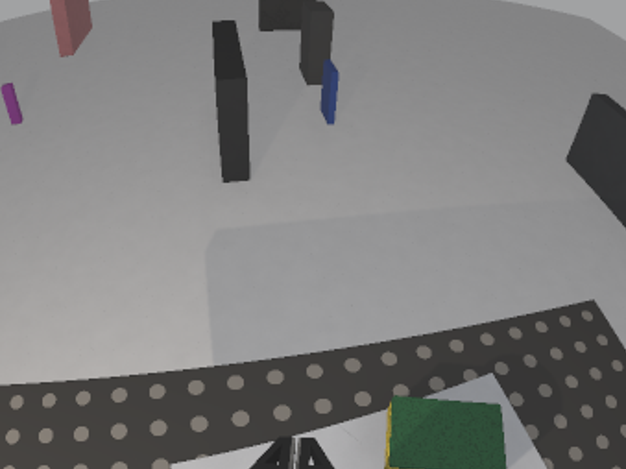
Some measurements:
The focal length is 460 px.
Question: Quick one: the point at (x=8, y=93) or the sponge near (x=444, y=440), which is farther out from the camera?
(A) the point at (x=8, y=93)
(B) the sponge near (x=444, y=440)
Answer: (A)

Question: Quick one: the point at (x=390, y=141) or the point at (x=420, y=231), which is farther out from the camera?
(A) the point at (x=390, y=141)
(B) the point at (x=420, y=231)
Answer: (A)

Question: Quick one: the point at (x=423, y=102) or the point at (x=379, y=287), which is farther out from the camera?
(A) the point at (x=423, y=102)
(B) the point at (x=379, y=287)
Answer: (A)

